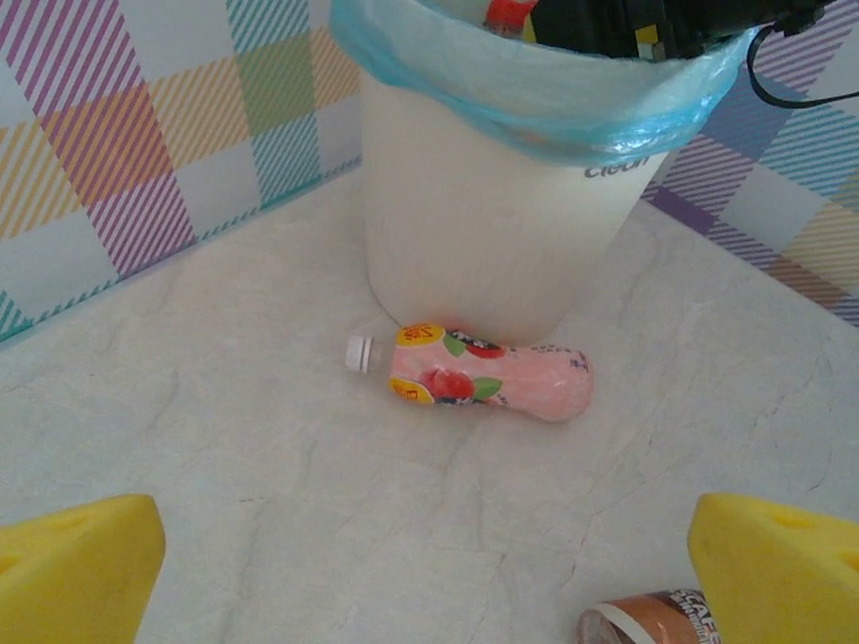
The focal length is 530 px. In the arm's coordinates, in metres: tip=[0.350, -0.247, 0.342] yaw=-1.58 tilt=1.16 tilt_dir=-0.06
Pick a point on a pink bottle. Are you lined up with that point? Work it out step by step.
Pink bottle: at (490, 383)
Where the gripper would land if lowered vertically: below the image
Offset right in the image ≈ 0.084 m
Offset up in the image ≈ 0.209 m
Image right, in the arm's axes = (cos(yaw), sin(yaw)) = (cos(-1.58), sin(-1.58)) = (-0.009, -1.000)
Image up, in the arm's axes = (-sin(yaw), cos(yaw)) = (1.000, -0.009)
Move = offset right * image right + offset up * image up = 0.084 * (-0.009, -1.000) + 0.209 * (1.000, -0.009) = (0.208, -0.086) m
New position = tip + move = (0.350, -0.247) + (0.208, -0.086) = (0.558, -0.333) m
Distance to move = sqrt(0.208^2 + (-0.086)^2) = 0.225 m
Lined up (within 0.02 m)? 0.225 >= 0.02, so no
